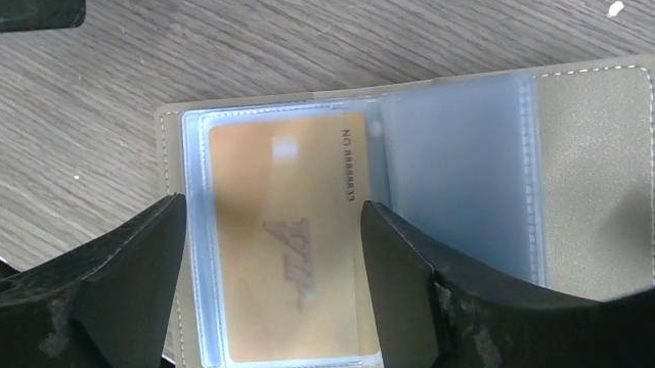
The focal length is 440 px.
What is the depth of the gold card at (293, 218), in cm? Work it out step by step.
True size ≈ 8.3 cm
Edge pixels: (285, 119), (306, 358)
Size in the image = √((306 − 285)² + (358 − 119)²) = 240 px
Depth = focal length × true size / size in the image = 440 × 8.3 / 240 = 15.2 cm
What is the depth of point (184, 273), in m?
0.166
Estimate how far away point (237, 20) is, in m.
0.162
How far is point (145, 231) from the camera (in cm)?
11.2
